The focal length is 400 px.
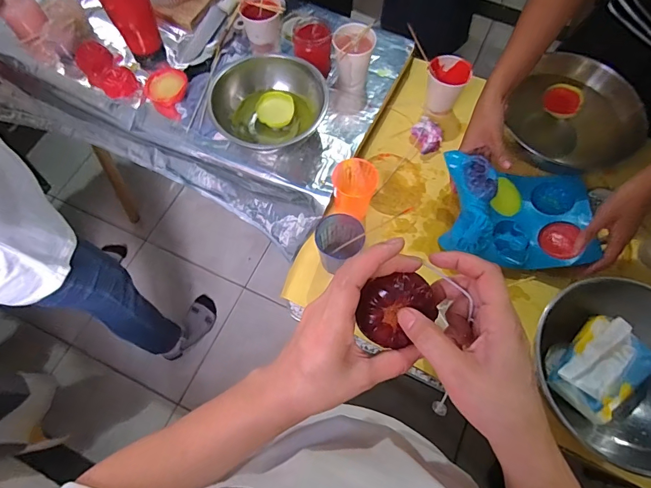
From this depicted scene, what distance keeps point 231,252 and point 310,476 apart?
46.77 inches

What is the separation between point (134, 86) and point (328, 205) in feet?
1.400

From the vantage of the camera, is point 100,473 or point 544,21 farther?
point 544,21

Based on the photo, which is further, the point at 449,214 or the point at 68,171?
the point at 68,171

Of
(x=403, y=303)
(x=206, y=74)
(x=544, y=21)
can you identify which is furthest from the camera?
(x=206, y=74)

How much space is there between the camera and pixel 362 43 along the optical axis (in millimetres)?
676

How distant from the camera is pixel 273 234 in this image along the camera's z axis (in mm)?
732

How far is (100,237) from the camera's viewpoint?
53.37 inches

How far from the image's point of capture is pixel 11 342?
45.33 inches

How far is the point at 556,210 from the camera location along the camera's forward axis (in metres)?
0.663

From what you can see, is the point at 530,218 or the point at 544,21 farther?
the point at 530,218

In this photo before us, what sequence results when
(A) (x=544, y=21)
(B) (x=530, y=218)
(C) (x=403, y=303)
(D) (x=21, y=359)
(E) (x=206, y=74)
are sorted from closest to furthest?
(C) (x=403, y=303) → (A) (x=544, y=21) → (B) (x=530, y=218) → (E) (x=206, y=74) → (D) (x=21, y=359)

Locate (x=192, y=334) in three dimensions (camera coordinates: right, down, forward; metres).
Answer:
(-0.416, 0.283, 1.249)

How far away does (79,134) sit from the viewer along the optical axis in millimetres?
826

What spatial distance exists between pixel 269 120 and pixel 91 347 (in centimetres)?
102.9

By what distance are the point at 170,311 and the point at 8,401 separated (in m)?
0.476

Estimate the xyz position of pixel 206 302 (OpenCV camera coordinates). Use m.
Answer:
(-0.390, 0.190, 1.305)

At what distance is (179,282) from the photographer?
135.4 cm

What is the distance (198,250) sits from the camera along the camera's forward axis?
54.99 inches

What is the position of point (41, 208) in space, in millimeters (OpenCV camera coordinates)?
(-512, -64, 719)

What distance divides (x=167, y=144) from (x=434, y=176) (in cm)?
48.2

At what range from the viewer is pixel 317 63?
0.722 meters

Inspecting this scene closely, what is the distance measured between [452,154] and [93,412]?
1.331 metres
